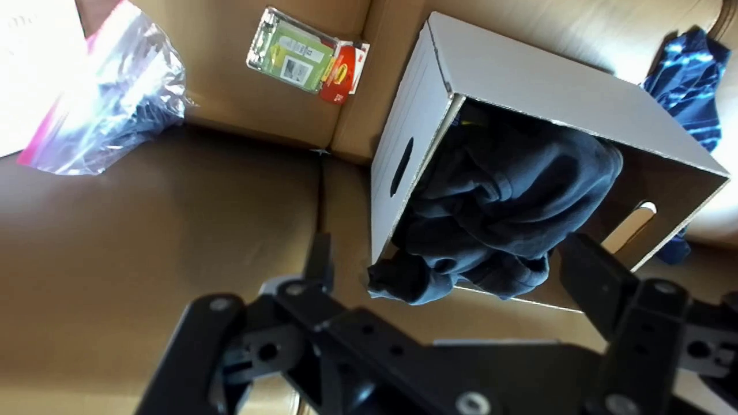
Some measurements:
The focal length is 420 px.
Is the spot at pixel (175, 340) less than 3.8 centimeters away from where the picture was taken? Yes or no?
No
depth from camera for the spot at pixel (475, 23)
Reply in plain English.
The distance from the camera to the spot at pixel (475, 23) comes out to 67.5 centimeters.
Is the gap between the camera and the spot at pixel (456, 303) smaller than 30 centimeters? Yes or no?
No
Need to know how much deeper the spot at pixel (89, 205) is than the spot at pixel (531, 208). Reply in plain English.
The spot at pixel (89, 205) sits deeper in the scene than the spot at pixel (531, 208), by 8.3 centimeters.
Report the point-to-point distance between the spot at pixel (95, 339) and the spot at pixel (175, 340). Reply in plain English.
Taking depth into account, the spot at pixel (95, 339) and the spot at pixel (175, 340) are 53.3 centimeters apart.
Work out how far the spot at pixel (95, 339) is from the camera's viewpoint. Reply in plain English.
The picture puts the spot at pixel (95, 339) at a depth of 52.0 centimeters.
